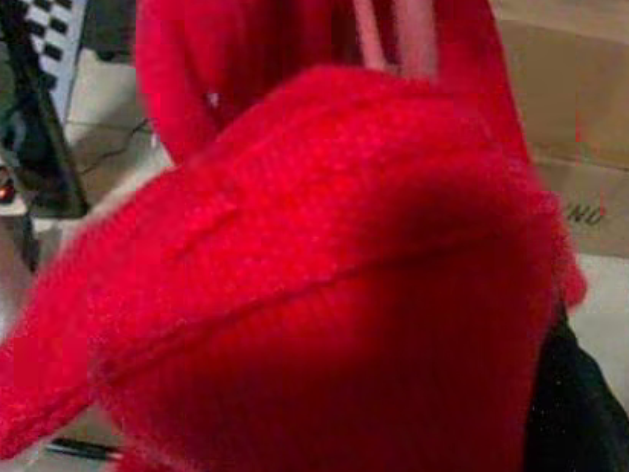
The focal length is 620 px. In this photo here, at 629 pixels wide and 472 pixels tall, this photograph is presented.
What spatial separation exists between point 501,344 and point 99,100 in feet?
3.541

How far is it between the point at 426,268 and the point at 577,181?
0.833 meters

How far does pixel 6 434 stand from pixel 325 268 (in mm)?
43

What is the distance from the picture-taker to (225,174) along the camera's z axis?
0.185ft

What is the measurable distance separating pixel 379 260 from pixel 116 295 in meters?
0.024

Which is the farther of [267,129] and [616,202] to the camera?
[616,202]

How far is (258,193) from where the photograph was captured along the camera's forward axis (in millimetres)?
55

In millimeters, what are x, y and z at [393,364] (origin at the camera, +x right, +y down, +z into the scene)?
(7, 11, 55)

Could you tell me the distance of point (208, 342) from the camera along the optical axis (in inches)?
2.13

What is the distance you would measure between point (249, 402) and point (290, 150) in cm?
2.2

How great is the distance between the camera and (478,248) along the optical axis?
56 millimetres

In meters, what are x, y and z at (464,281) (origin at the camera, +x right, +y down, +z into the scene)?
(0.014, 0.004, 0.056)

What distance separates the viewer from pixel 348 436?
5.5 cm

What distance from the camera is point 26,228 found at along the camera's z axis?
2.776 ft

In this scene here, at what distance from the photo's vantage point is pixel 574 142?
29.56 inches

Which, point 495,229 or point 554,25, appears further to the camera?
point 554,25

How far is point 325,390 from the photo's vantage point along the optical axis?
0.055 metres

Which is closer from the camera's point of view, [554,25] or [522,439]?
[522,439]

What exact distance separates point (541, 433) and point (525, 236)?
0.021 meters

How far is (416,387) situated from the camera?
0.055 m

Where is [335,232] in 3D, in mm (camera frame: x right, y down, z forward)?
(2, 0, 54)
